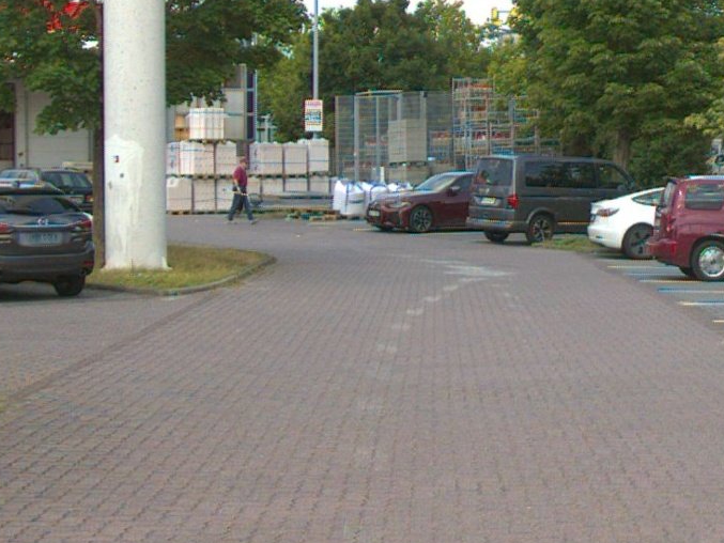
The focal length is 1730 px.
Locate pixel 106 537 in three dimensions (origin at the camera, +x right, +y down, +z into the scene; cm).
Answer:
(-110, 110, 776)

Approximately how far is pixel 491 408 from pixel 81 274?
11994 mm

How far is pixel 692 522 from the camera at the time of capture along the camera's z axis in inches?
308

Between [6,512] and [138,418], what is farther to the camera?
[138,418]

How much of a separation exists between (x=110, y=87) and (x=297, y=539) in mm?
19350

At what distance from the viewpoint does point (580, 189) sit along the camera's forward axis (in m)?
39.6

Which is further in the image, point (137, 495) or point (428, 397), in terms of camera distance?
point (428, 397)

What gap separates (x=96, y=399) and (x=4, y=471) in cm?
304

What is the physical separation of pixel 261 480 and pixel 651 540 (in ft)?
7.92

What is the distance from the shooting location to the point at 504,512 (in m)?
8.18

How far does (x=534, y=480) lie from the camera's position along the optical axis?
8.88 meters

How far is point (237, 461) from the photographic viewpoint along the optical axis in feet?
31.6

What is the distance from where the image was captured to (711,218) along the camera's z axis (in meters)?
26.3

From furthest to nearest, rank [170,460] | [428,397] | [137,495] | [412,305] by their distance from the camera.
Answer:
[412,305], [428,397], [170,460], [137,495]

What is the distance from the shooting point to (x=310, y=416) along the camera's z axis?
1137cm

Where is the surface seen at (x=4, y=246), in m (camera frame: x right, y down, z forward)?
(-4.45, -0.32, 22.29)

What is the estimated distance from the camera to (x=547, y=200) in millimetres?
39183

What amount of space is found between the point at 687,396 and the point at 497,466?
3.45 metres

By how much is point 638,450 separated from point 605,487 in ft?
3.64

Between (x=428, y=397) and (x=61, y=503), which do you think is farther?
(x=428, y=397)

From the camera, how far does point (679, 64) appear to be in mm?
45031

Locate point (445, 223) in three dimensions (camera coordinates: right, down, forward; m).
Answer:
(2.12, -1.14, 43.83)

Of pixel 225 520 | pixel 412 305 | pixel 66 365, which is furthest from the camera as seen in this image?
pixel 412 305
